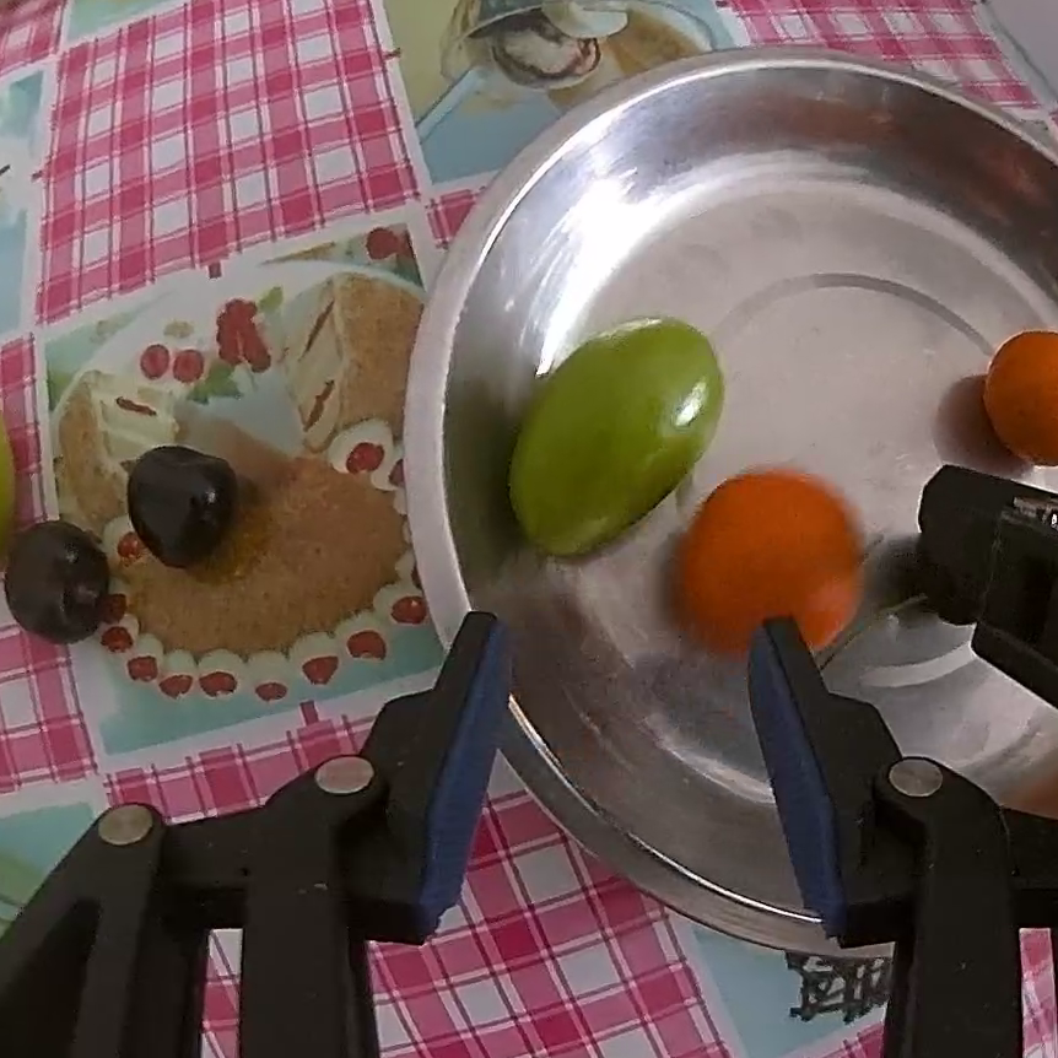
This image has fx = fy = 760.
- Determine whether the green mango at pixel (611, 431) is wider than 0.8 inches. Return a boolean.
- True
- Measure longest side of the green mango at pixel (611, 431). Measure in inches.
- 2.1 inches.
- What distance is the green mango at pixel (611, 431) from the camera at? Measure in inches.
- 6.0 inches.
- Find the distance between the large orange at pixel (768, 548) and the camera. Measure in inches.
- 5.7 inches.
